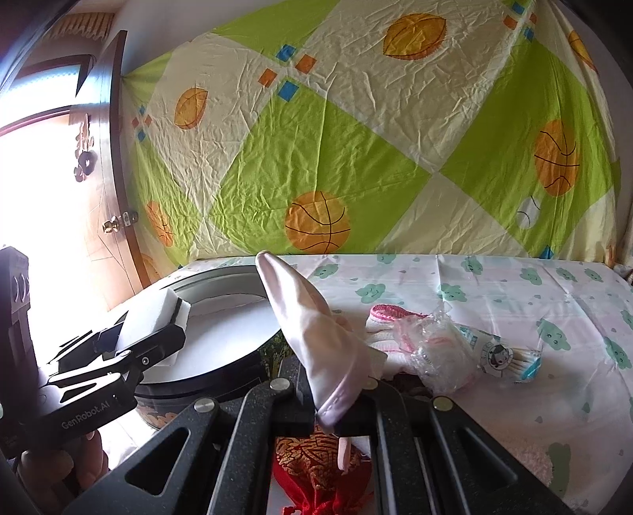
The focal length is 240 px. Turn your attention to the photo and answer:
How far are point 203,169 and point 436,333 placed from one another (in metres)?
0.621

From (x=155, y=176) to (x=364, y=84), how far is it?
0.663m

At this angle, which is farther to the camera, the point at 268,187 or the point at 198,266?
the point at 198,266

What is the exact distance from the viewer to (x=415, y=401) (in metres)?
0.073

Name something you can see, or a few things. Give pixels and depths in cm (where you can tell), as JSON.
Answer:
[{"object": "crumpled clear bag", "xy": [439, 349]}, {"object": "pale pink cloth", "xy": [312, 332], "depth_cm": 8.2}, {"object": "red pouch", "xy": [316, 467], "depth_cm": 10.8}, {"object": "cloud-print sheet", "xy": [554, 300]}, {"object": "cotton-swab pack", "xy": [510, 356], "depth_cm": 14.7}, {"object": "tin", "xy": [222, 277], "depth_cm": 38.7}]

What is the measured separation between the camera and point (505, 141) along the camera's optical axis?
309 millimetres

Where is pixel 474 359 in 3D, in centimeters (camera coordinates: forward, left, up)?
(15.4, -12.3, -6.8)

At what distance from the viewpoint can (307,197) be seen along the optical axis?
48.6 cm

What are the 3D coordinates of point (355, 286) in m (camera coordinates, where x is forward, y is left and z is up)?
(0.399, -0.060, -0.023)

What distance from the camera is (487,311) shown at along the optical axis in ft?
0.861

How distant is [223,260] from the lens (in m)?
0.661

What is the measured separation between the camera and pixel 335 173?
0.444m

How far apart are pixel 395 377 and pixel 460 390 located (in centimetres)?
6.7

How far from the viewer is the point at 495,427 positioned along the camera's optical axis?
0.405 ft

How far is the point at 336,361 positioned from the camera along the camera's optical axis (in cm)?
7.7

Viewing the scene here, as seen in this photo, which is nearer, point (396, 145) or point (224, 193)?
point (396, 145)

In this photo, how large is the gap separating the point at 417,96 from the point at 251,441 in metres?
0.494

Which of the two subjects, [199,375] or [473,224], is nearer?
[199,375]
